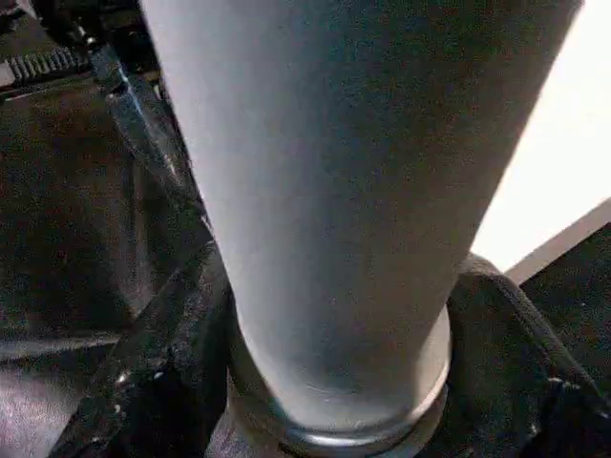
Q1. Which is nearer to the camera, would you say: pixel 338,102 or pixel 302,429? Answer in a sentence.
A1. Comparing how far pixel 338,102 and pixel 302,429 are from the camera, the nearer is pixel 338,102.

Q2. I need the actual distance from pixel 302,429 to pixel 373,432, not the on-screen one. Report lengths in millimeters. Roughly is fine. Tell me briefly.
A2. From pixel 302,429 to pixel 373,432 it is 15 mm.

Q3. distance from camera to pixel 373,432? Report lengths in millimeters. Roughly is fine. Answer in a sentence.
A3. The distance between the camera and pixel 373,432 comes out to 80 mm.

